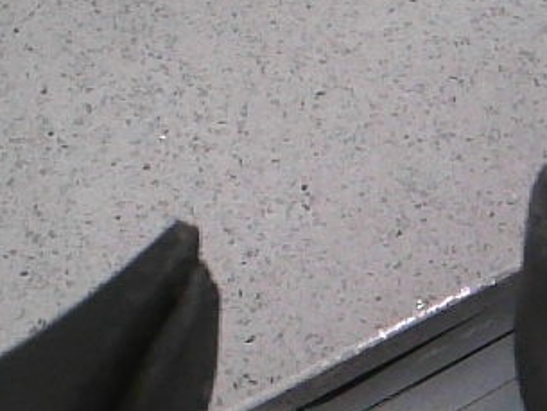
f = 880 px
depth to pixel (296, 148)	34 cm
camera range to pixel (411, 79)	35 cm
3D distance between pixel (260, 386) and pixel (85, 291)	7 cm
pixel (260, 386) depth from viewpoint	31 cm
